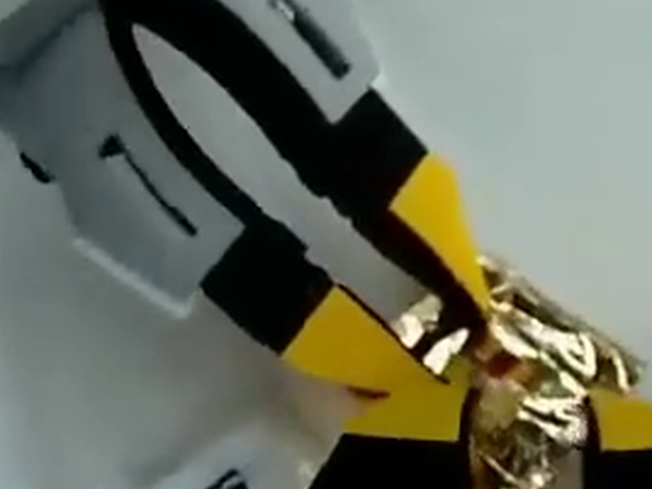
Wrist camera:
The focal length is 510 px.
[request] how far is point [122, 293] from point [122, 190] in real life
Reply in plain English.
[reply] Best guess: 9.8cm.
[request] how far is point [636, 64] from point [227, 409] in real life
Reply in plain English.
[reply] Best guess: 23.3cm.
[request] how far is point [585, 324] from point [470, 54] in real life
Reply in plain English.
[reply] Best guess: 15.4cm.
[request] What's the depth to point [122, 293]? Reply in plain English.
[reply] 18.7cm or so.
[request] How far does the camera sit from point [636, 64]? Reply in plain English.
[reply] Approximately 20.6cm.
